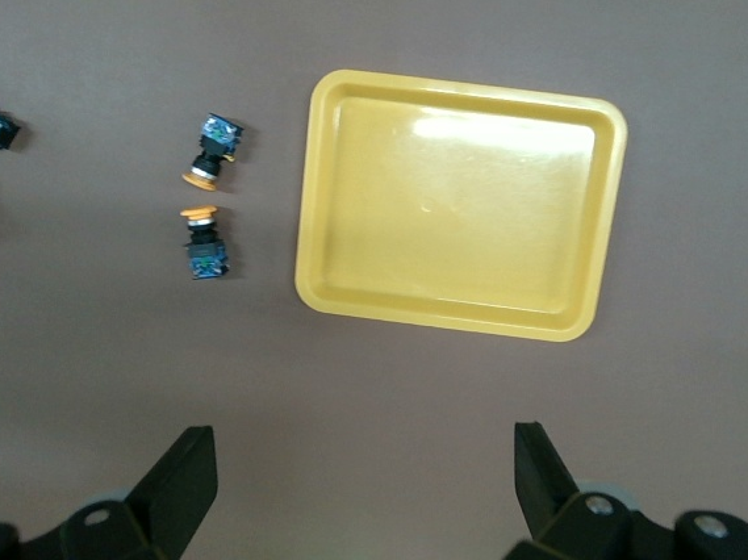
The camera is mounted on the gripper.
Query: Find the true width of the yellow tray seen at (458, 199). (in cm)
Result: The yellow tray seen at (458, 199): about 33.2 cm.
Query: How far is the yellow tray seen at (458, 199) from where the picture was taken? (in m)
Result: Approximately 0.571 m.
